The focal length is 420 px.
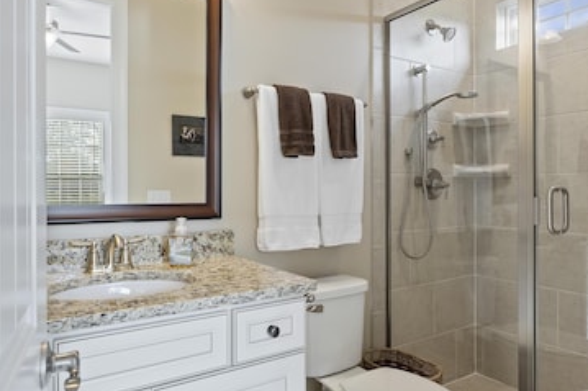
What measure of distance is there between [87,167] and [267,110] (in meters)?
0.69

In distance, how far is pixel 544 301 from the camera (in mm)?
1807

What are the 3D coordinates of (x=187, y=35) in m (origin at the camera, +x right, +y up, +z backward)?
(-0.41, 0.61, -1.58)

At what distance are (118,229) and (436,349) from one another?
1704 millimetres

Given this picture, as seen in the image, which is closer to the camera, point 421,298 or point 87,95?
point 87,95

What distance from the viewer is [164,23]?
60.5 inches

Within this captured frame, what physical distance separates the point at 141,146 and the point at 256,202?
1.66 ft

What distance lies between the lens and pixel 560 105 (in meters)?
1.84

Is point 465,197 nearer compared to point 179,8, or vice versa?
point 179,8

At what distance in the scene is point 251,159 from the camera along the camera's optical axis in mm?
1729

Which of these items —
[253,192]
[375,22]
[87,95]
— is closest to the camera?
[87,95]

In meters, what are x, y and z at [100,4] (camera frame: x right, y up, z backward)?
(-0.66, 0.65, -1.41)

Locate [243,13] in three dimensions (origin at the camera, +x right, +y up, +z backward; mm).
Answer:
(-210, 740, -1720)

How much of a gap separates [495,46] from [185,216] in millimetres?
1584

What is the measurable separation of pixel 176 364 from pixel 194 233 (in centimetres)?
62

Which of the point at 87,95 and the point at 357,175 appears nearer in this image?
the point at 87,95

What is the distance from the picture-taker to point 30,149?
1.69ft

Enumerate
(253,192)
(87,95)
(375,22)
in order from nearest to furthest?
(87,95) < (253,192) < (375,22)

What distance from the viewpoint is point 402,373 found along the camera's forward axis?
62.9 inches

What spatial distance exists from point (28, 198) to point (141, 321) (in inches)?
21.0

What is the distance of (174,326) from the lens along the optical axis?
39.9 inches

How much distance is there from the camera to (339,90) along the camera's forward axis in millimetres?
2020

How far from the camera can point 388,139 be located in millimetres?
2207
